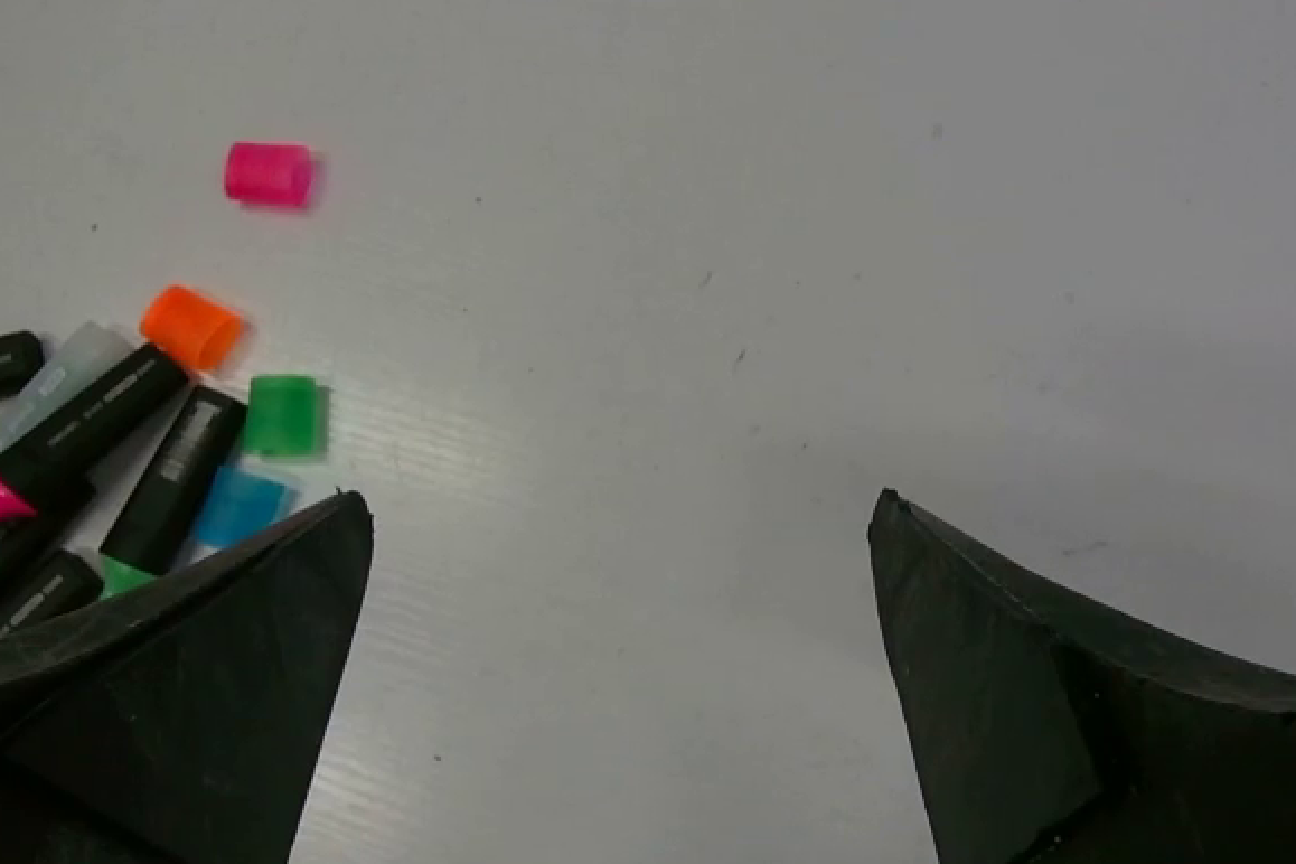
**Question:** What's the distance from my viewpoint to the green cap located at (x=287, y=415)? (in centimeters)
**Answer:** 34.7

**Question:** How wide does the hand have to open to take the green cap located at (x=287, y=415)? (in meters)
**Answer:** 0.029

